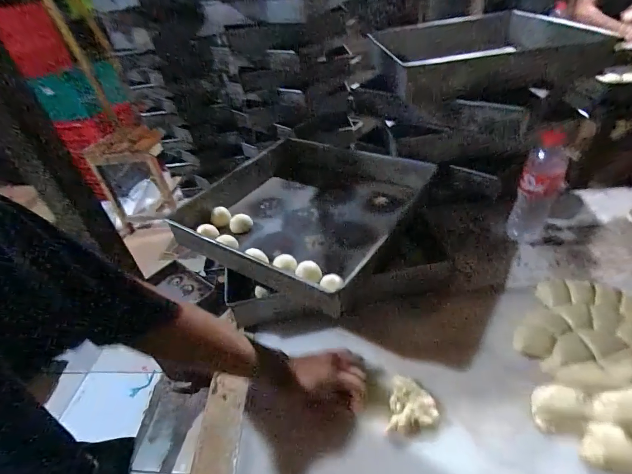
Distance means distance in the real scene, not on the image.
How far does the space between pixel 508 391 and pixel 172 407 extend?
4.797ft

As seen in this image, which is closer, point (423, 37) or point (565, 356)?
point (565, 356)

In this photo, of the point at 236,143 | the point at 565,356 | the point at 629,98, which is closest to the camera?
the point at 565,356

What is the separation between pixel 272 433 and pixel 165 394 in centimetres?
128.4

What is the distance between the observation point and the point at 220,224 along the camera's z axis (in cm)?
75.5

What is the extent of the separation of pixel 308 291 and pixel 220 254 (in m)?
0.19

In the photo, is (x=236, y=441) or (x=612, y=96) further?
(x=612, y=96)

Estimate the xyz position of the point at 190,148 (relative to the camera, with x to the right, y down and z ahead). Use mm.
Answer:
(-633, -448, 1734)

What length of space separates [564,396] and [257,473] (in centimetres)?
43.1

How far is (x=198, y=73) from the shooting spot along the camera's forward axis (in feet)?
4.81

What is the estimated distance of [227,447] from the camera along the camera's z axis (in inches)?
19.07

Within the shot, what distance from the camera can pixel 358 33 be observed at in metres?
0.78

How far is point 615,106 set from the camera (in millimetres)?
1253

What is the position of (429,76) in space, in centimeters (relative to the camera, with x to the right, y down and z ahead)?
(24.0, -34.1, 73.0)

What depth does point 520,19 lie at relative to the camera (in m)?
0.90

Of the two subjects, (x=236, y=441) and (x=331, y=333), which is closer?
(x=236, y=441)

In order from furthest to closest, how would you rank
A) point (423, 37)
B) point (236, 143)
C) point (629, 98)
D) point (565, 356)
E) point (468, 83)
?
point (236, 143) → point (629, 98) → point (423, 37) → point (468, 83) → point (565, 356)

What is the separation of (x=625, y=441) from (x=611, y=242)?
1.419 ft

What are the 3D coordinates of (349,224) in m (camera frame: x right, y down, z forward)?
(0.068, -0.026, 0.716)

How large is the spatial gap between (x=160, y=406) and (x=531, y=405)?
59.80 inches

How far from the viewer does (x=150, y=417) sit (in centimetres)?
149.0

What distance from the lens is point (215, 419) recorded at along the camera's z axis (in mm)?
513

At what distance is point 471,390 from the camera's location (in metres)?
0.50
